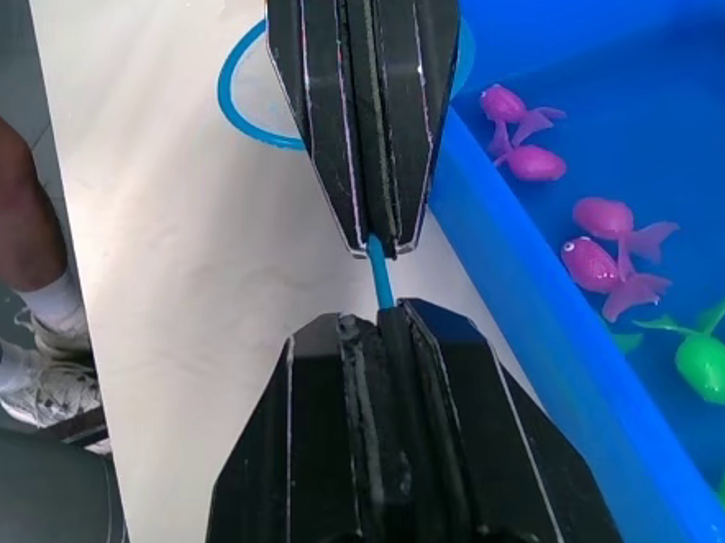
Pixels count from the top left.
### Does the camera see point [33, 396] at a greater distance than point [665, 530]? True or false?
True

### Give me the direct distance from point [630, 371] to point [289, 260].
163mm

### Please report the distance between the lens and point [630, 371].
163mm

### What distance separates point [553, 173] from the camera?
266mm

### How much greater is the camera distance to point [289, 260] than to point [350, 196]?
183mm

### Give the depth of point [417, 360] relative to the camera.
76mm

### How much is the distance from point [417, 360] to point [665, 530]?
115mm

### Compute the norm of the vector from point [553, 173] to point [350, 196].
181mm

